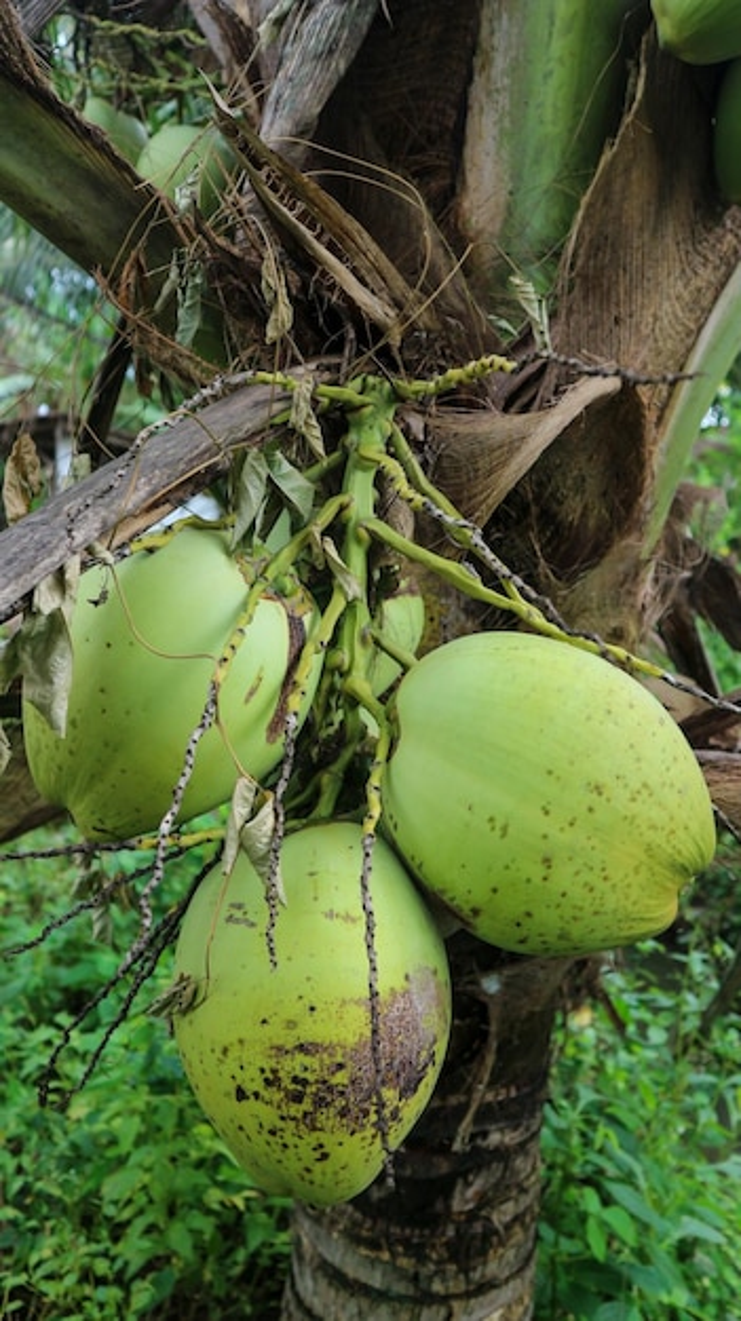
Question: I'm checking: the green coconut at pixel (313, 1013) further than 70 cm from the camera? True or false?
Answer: true

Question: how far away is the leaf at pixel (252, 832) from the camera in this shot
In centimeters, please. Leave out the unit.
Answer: 98.3

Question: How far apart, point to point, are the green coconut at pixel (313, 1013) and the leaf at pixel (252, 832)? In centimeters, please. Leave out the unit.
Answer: 12.3

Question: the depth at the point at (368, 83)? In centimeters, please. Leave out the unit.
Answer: 137.7

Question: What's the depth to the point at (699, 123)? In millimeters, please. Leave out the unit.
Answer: 1367

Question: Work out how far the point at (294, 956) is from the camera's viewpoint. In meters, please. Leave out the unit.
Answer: 1.025

